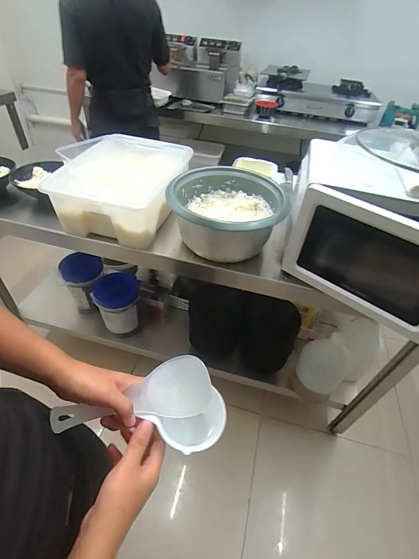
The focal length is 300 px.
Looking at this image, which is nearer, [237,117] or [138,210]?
[138,210]

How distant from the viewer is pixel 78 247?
2.701 ft

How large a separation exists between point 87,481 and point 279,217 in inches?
22.00

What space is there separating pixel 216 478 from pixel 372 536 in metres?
0.549

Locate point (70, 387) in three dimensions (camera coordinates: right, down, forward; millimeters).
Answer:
(-159, 123, 343)

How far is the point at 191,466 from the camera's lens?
1096 millimetres

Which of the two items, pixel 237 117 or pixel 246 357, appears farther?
pixel 237 117

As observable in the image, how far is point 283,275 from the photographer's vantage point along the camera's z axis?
0.731 meters

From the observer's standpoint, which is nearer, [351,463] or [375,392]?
[375,392]

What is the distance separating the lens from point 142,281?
4.157 feet

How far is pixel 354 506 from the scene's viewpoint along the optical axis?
3.534ft

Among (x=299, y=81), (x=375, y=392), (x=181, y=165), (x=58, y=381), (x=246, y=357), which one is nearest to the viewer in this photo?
(x=58, y=381)

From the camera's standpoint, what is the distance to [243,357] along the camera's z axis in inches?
43.75

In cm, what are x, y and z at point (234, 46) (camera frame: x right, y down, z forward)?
(13.8, -131.0, 164.6)

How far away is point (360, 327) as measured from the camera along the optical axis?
106.6 cm

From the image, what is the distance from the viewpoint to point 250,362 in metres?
1.102

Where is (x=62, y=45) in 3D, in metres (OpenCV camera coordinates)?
(-0.811, -1.292, 1.622)

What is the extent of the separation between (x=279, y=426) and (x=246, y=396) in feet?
0.567

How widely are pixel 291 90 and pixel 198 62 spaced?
0.630 meters

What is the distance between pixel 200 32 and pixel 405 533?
8.649 ft

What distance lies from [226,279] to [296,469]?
87.1cm

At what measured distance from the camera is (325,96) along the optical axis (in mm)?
1563

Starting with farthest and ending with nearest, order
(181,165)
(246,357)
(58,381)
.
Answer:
(246,357), (181,165), (58,381)
